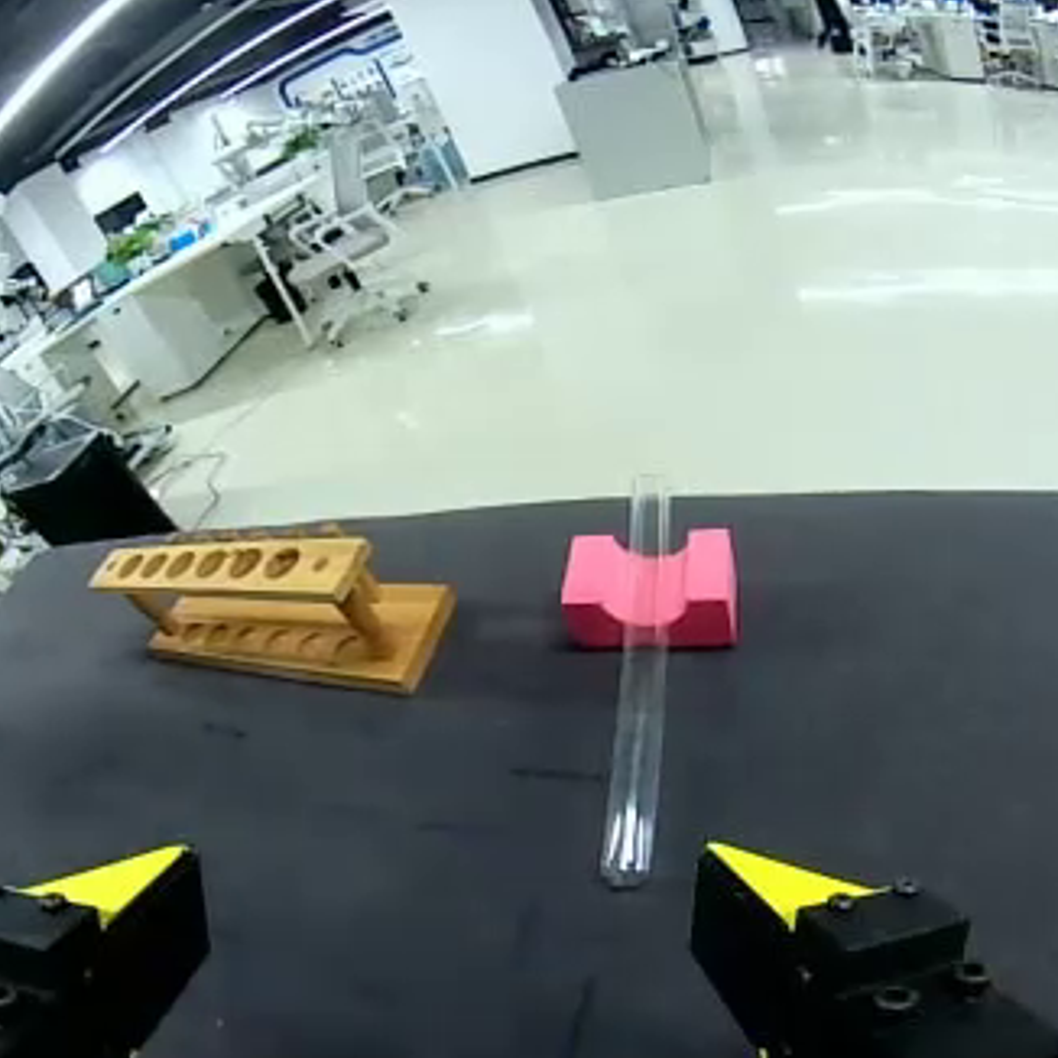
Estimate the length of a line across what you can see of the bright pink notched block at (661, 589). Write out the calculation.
True size ≈ 8.1 cm
Opposite edges: (563, 589), (735, 589)
Size in the image = 735 - 563 = 172 px
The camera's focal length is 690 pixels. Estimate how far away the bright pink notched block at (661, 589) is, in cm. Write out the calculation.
Depth = focal length · true size / size in the image = 690 · 8.1 / 172 = 32.5 cm
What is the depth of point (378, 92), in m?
4.250
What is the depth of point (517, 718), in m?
0.331
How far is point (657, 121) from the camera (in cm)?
284.4
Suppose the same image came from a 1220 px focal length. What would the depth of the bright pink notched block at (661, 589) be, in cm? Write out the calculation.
Depth = focal length · true size / size in the image = 1220 · 8.1 / 172 = 57.5 cm
